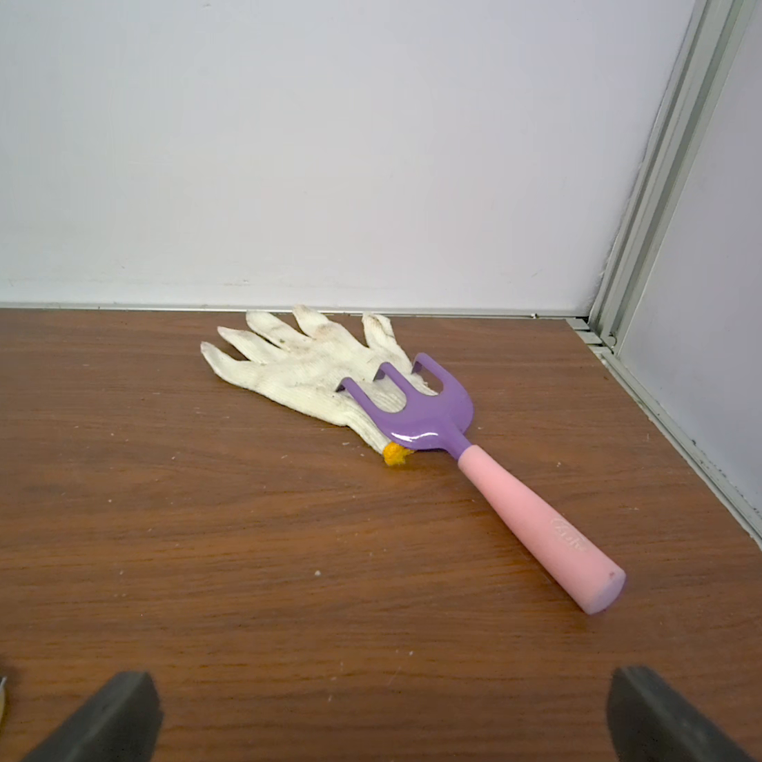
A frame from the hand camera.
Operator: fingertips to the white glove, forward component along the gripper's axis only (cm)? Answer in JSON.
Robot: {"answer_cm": 29}
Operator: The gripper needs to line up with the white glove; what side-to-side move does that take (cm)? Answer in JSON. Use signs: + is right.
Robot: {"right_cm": -6}
